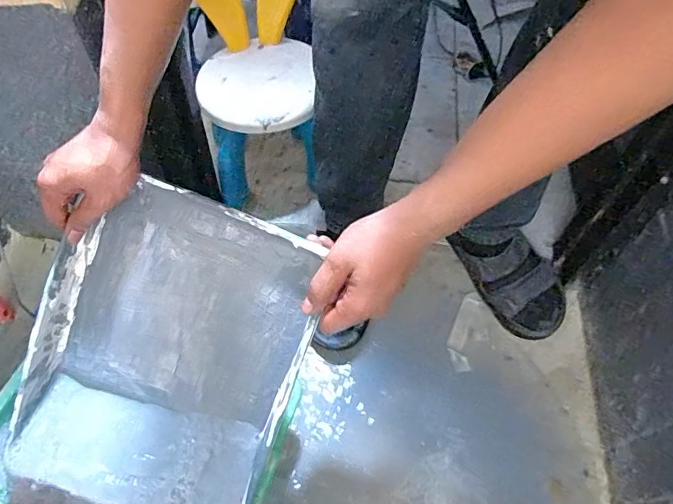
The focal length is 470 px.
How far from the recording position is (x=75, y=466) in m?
0.49

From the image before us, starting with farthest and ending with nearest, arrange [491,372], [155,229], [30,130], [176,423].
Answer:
[491,372], [30,130], [176,423], [155,229]

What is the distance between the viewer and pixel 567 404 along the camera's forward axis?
757 mm

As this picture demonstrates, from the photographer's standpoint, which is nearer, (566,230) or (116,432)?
(116,432)

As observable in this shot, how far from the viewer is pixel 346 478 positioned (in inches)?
26.86

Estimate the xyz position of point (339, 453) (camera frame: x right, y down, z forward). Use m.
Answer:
(0.001, 0.301, 0.699)

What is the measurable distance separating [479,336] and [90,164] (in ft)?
2.11

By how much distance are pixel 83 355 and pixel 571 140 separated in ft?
1.73

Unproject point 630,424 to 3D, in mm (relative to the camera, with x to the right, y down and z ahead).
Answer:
(378, 229, 674)

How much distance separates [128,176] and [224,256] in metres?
0.12

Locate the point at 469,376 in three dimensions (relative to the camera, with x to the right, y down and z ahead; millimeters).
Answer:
(203, 199, 776)

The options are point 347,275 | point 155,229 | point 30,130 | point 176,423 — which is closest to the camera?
point 347,275

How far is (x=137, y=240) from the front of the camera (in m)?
0.48

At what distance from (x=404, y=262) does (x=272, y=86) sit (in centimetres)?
50.1

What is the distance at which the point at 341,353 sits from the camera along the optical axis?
77.3cm

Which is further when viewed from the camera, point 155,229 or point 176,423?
point 176,423

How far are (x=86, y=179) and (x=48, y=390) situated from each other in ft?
0.89

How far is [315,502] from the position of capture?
65.8 centimetres

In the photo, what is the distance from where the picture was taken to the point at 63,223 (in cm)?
45.7

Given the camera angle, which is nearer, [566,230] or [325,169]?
[325,169]

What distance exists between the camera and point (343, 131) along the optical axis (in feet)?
2.22

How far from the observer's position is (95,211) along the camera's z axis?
44.0cm

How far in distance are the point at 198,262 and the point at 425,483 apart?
1.570 ft
